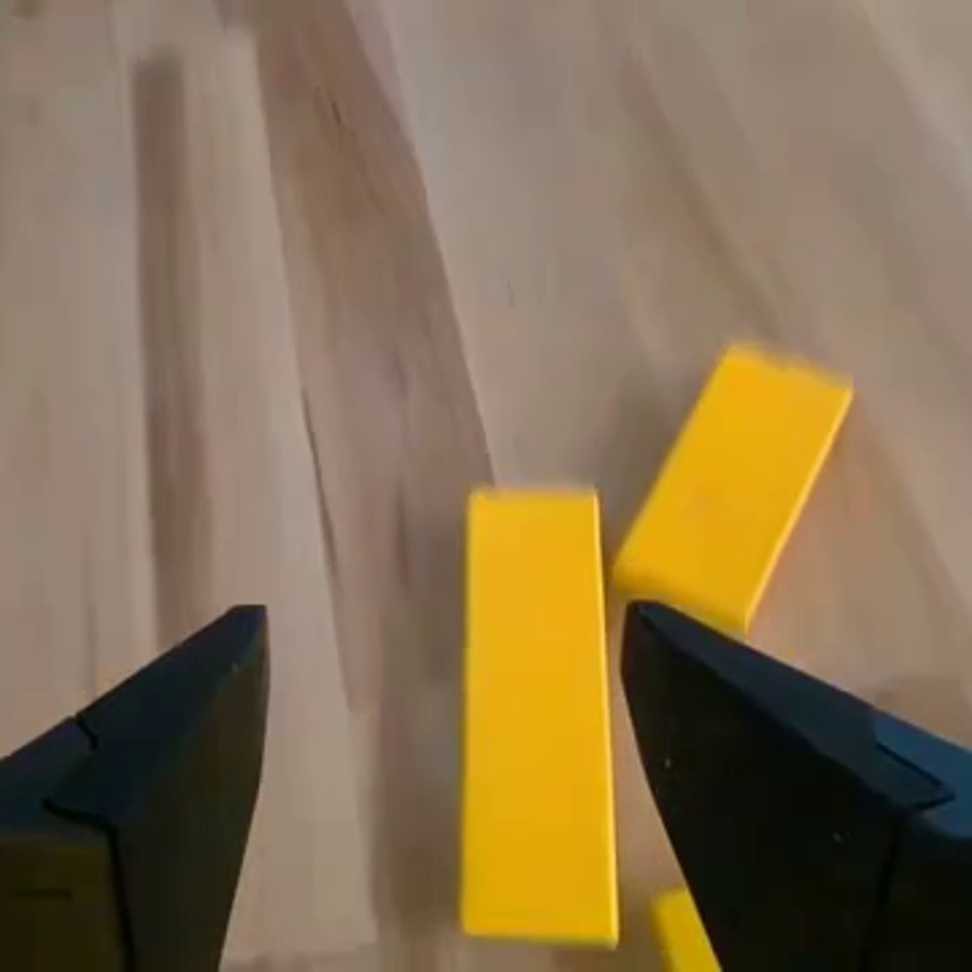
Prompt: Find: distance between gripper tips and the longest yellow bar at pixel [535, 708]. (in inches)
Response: 3 in.

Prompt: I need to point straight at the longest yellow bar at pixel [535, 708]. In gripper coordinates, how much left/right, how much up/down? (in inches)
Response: Right: 1 in; down: 2 in.

